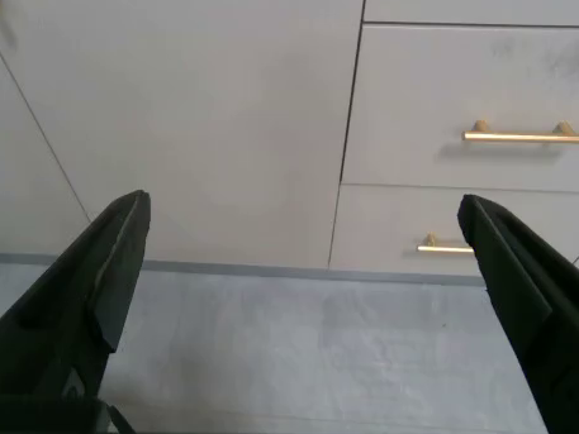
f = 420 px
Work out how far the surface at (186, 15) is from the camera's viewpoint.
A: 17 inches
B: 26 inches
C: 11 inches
A
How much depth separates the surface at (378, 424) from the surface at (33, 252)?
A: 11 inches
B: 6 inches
B
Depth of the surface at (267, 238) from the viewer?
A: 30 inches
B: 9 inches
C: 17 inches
A
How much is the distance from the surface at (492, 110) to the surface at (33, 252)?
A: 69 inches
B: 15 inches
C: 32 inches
C
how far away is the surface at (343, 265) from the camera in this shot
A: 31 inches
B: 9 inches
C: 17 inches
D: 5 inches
A
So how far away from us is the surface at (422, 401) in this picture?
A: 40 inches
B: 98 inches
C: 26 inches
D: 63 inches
C
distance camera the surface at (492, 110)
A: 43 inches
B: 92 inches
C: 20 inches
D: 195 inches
C
